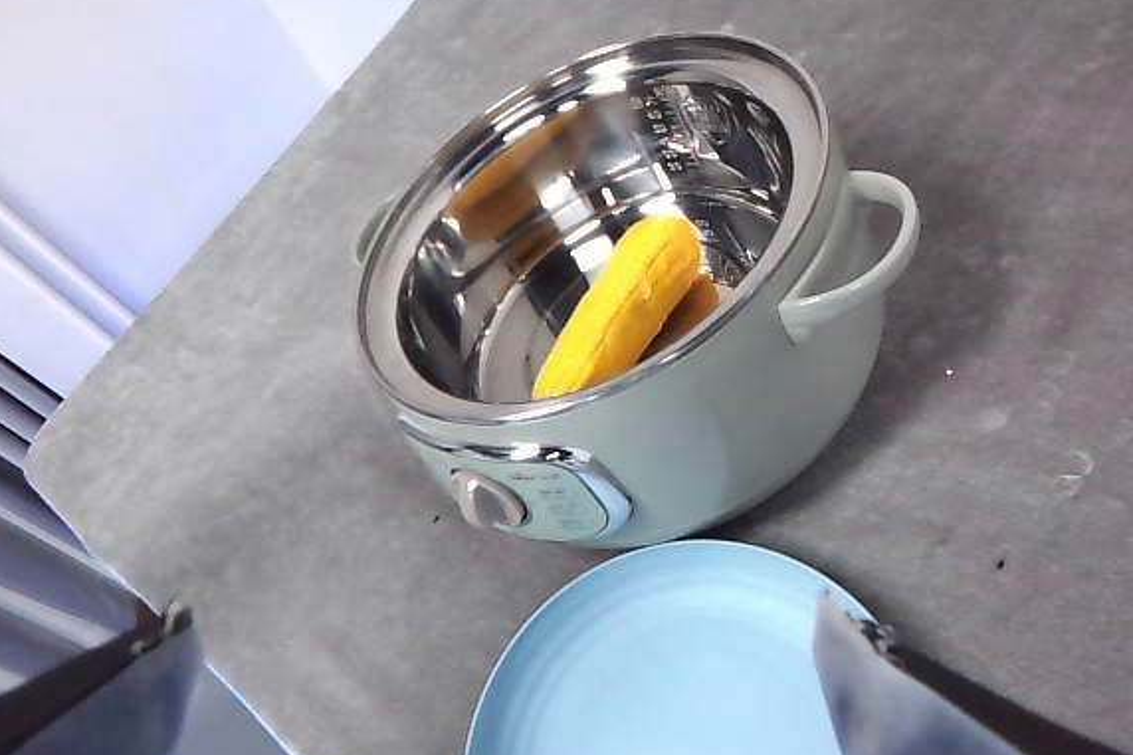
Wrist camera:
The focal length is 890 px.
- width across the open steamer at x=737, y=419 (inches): 9.1
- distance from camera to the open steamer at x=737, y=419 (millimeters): 375
